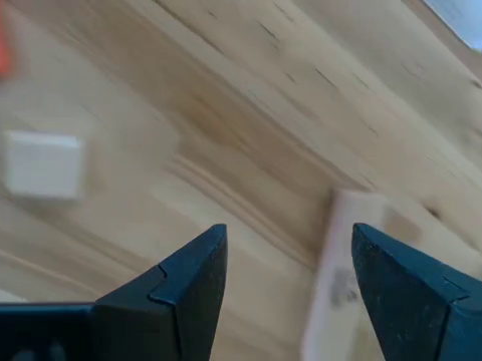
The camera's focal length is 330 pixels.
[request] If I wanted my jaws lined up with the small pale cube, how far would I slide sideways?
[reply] left by 118mm
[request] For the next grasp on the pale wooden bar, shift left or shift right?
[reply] right
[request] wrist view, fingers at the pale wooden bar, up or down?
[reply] down
